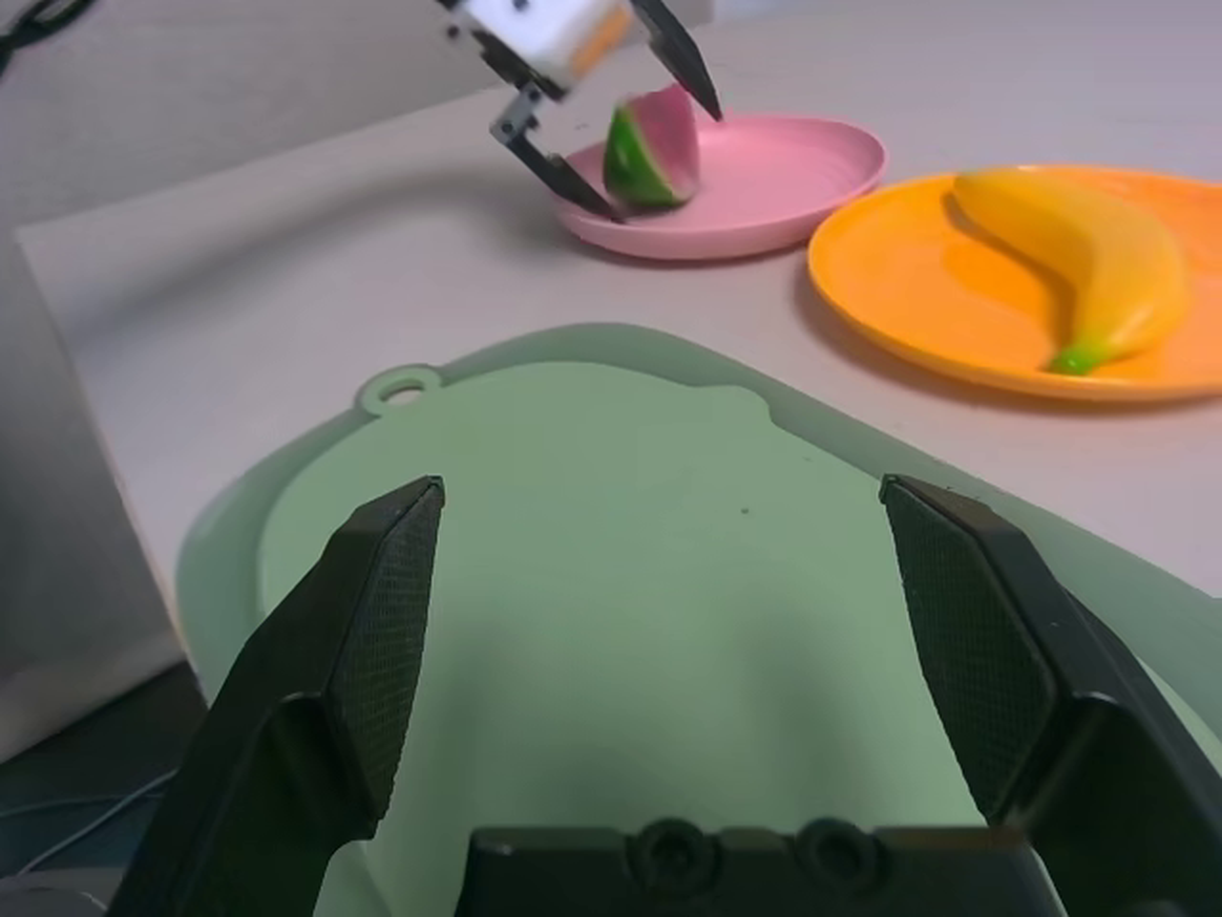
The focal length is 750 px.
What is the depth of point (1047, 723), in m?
0.08
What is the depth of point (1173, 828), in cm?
6.8
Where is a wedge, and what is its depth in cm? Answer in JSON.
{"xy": [648, 148], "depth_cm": 40.3}
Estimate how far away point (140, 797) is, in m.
0.94
